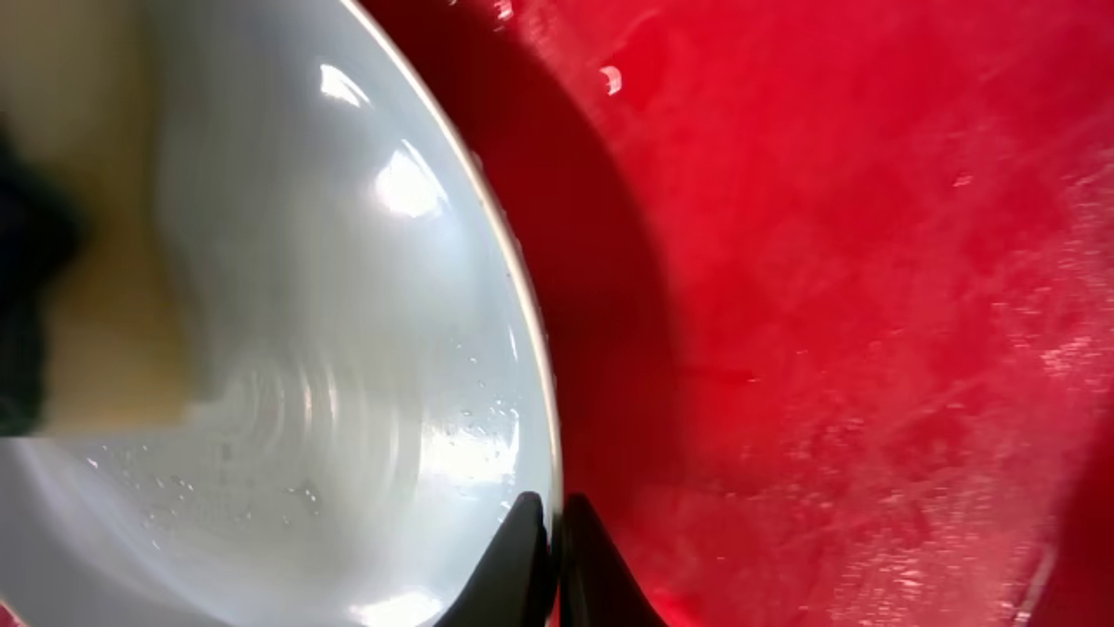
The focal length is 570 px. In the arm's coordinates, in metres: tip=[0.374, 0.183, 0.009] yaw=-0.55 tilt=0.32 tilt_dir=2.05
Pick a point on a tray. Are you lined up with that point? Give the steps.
Tray: pixel (836, 314)
Where the gripper would land: (573, 471)
Offset right in the image: about 0.042 m
Offset up in the image: about 0.035 m
Image right, in the arm's axes = (cos(yaw), sin(yaw)) = (cos(-0.55), sin(-0.55)) = (0.853, -0.523)
Image up, in the arm's axes = (-sin(yaw), cos(yaw)) = (0.523, 0.853)
Move = offset right * image right + offset up * image up = 0.042 * (0.853, -0.523) + 0.035 * (0.523, 0.853) = (0.054, 0.008) m
Target = tip + move = (0.374, 0.183) + (0.054, 0.008) = (0.428, 0.191) m
Distance to move = sqrt(0.054^2 + 0.008^2) = 0.055 m
Lined up (within 0.02 m)? 0.055 >= 0.02, so no
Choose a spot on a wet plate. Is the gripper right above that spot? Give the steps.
Wet plate: pixel (315, 350)
Where the gripper would land: (573, 471)
Offset right in the image: about -0.056 m
Offset up in the image: about 0.020 m
Image right, in the arm's axes = (cos(yaw), sin(yaw)) = (cos(-0.55), sin(-0.55)) = (0.853, -0.523)
Image up, in the arm's axes = (-sin(yaw), cos(yaw)) = (0.523, 0.853)
Move = offset right * image right + offset up * image up = -0.056 * (0.853, -0.523) + 0.020 * (0.523, 0.853) = (-0.037, 0.046) m
Target = tip + move = (0.374, 0.183) + (-0.037, 0.046) = (0.337, 0.229) m
Distance to move = sqrt((-0.037)^2 + 0.046^2) = 0.059 m
Lined up (within 0.02 m)? 0.059 >= 0.02, so no
